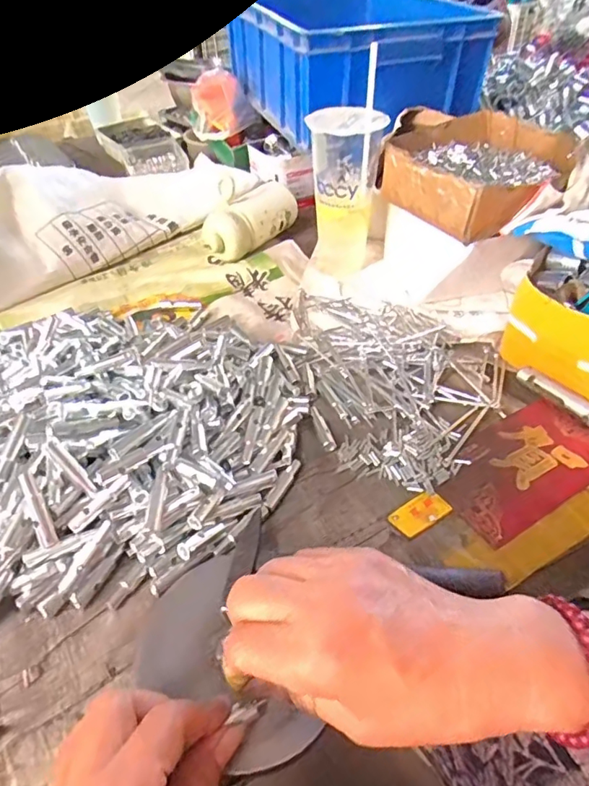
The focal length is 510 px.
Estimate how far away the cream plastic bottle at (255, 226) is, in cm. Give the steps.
Opposite edges: (206, 246), (292, 194)
Physical span ≈ 13.8 cm
Apparent span = √((292 − 206)² + (246 − 194)²) = 100 px
Depth = focal length × physical span / apparent span = 510 × 13.8 / 100 = 70.4 cm
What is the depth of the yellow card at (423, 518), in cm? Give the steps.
Opposite edges: (396, 530), (442, 498)
Physical span ≈ 4.2 cm
Apparent span = √((442 − 396)² + (530 − 498)²) = 56 px
Depth = focal length × physical span / apparent span = 510 × 4.2 / 56 = 38.2 cm
